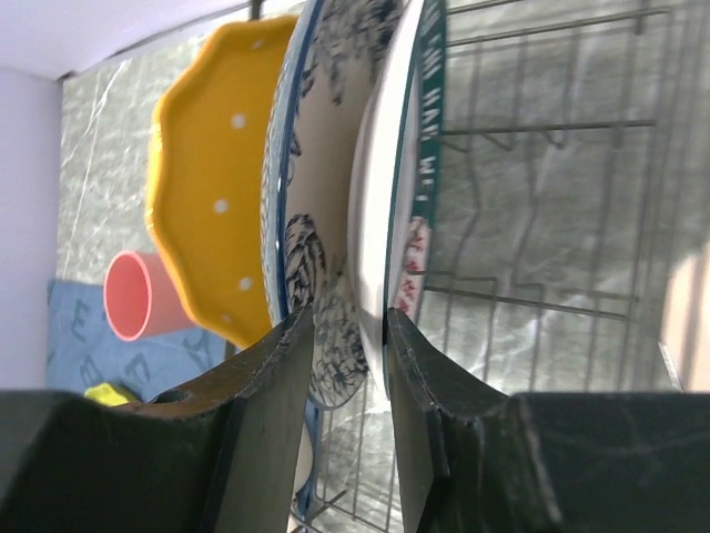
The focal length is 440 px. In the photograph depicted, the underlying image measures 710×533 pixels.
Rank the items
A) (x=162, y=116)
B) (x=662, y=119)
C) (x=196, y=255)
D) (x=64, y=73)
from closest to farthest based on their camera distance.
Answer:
(x=162, y=116) → (x=196, y=255) → (x=662, y=119) → (x=64, y=73)

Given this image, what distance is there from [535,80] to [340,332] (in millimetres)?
233

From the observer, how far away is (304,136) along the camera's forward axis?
0.425ft

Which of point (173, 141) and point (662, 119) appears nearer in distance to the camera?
point (173, 141)

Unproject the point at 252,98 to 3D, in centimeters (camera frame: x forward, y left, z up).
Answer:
(23.6, 6.0, 9.0)

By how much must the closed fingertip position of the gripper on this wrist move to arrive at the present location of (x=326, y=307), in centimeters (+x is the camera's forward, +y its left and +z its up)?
(0.2, 0.7, 0.4)

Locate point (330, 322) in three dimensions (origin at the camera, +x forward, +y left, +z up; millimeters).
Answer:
(154, 12, -20)

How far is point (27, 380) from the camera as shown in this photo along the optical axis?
0.70m

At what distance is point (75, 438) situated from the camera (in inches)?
1.41

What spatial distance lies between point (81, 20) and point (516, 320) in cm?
60.4

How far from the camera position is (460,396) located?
0.244ft

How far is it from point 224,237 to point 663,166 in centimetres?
25.4

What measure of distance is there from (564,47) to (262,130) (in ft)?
0.66

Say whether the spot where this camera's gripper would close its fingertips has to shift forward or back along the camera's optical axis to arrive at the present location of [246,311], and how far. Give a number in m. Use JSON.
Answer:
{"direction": "forward", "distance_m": 0.101}

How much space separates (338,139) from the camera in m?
0.14

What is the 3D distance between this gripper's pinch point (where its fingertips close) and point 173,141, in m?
0.12

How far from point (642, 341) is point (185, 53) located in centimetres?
53.4

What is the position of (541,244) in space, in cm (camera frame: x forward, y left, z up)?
(28.9, -11.9, 1.3)

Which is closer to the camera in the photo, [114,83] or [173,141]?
[173,141]

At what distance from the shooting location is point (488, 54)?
0.31 meters

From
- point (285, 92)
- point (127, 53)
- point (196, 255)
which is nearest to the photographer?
point (285, 92)

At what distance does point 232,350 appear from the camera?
1.471 ft

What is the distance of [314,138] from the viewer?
133 millimetres

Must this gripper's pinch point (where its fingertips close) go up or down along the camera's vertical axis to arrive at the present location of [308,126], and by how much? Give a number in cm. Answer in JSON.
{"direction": "up", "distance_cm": 6.0}

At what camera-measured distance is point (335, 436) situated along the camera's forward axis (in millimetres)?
384

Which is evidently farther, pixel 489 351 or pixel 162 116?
pixel 489 351
